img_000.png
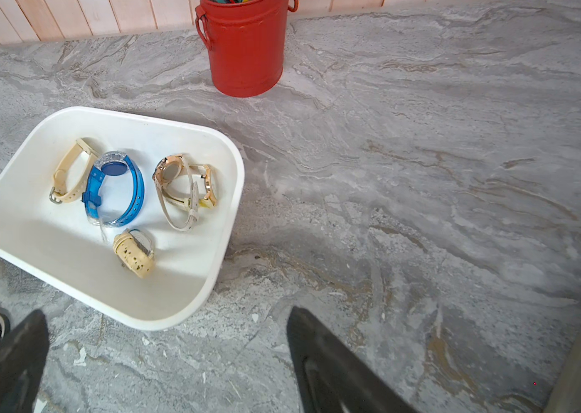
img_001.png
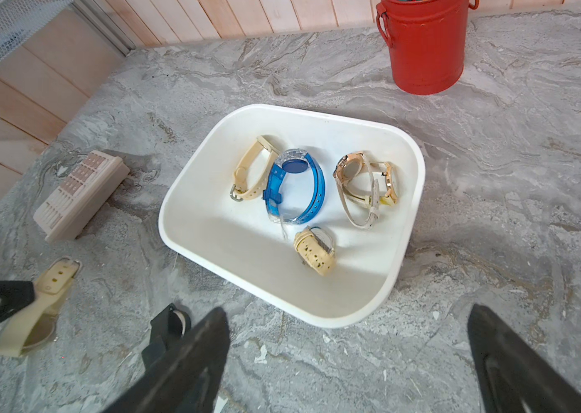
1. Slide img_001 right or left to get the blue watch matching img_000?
left
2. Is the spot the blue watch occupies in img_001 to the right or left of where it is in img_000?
right
